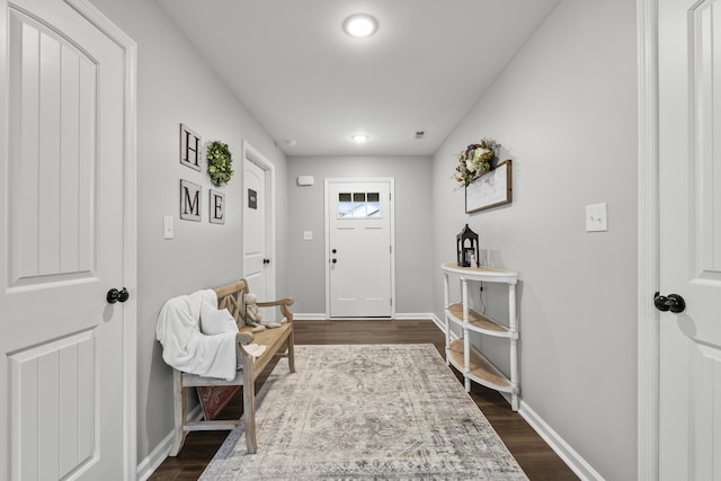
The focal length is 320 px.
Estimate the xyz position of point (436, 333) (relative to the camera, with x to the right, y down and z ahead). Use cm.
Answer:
(94, 115, 392)

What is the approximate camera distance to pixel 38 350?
3.51 feet

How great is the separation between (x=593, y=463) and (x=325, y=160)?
4187mm

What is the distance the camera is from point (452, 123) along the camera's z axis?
3453 mm

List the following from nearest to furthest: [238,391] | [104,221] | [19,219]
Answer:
[19,219]
[104,221]
[238,391]

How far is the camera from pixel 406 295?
4.70 m

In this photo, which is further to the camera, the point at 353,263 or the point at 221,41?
the point at 353,263

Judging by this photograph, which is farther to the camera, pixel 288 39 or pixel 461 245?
pixel 461 245

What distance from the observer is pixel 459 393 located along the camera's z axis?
236cm

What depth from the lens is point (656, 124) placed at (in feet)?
3.77

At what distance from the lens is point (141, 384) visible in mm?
1569

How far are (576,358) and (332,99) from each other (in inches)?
103

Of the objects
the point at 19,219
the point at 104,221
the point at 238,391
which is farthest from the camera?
the point at 238,391

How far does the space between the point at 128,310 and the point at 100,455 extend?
0.58 meters

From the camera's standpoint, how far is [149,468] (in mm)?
1591

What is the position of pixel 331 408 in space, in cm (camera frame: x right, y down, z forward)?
(-20, 115, 217)

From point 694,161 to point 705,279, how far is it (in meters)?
0.38

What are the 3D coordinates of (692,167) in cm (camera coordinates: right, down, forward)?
(107, -24, 102)

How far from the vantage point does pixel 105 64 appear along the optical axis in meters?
1.33

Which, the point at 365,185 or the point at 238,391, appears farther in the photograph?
the point at 365,185

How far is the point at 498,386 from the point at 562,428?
1.57ft

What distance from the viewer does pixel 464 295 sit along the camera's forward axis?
235 cm

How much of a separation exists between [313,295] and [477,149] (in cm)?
311
